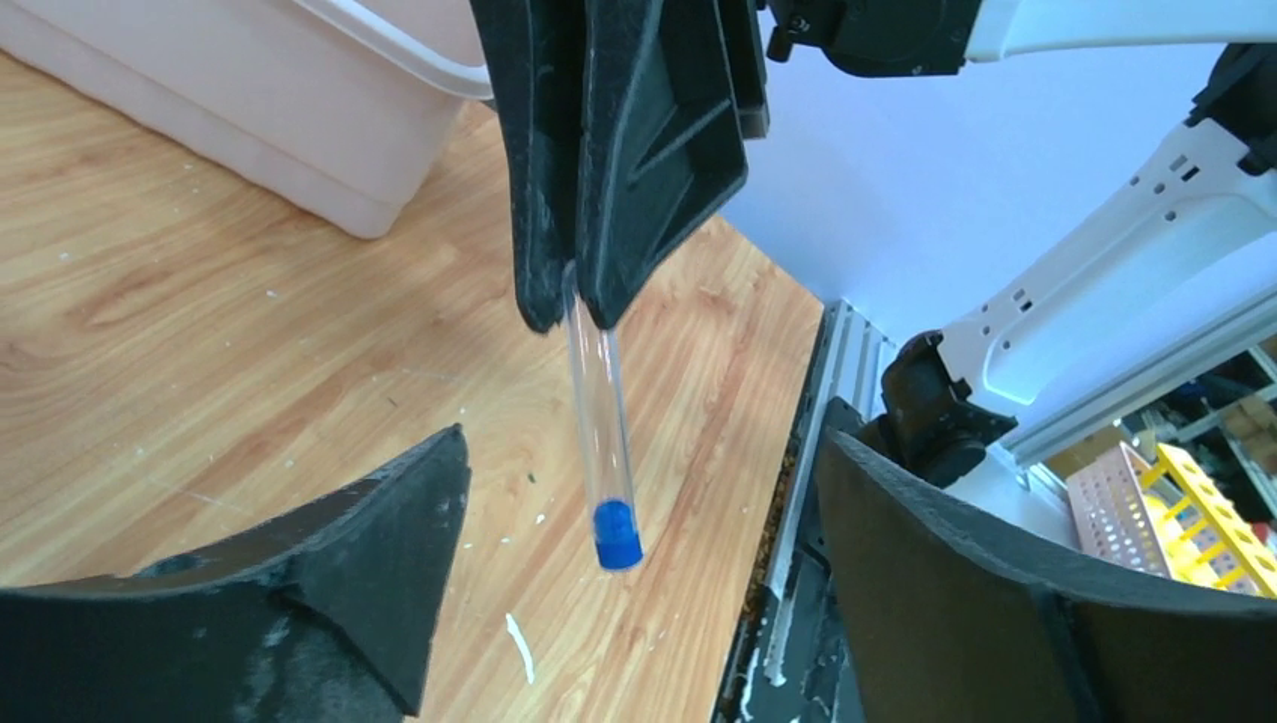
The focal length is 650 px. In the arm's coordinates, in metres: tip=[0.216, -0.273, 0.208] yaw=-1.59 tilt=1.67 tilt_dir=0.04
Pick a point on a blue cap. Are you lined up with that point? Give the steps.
Blue cap: pixel (618, 546)
Spot straight below the gripper: (392, 702)
Offset right in the picture ≈ 0.015 m
Offset up in the picture ≈ -0.003 m
Picture right, in the arm's axes = (cos(yaw), sin(yaw)) = (cos(-1.59), sin(-1.59)) = (-0.019, -1.000)
Picture up, in the arm's axes = (-sin(yaw), cos(yaw)) = (1.000, -0.019)
Move = offset right × picture right + offset up × picture up = 0.015 × (-0.019, -1.000) + (-0.003) × (1.000, -0.019) = (-0.003, -0.015) m
Target = tip + move = (0.216, -0.273) + (-0.003, -0.015) = (0.213, -0.288) m
Length of the move = √((-0.003)² + (-0.015)²) = 0.015 m
Lined up (within 0.02 m)? 0.015 < 0.02, so yes
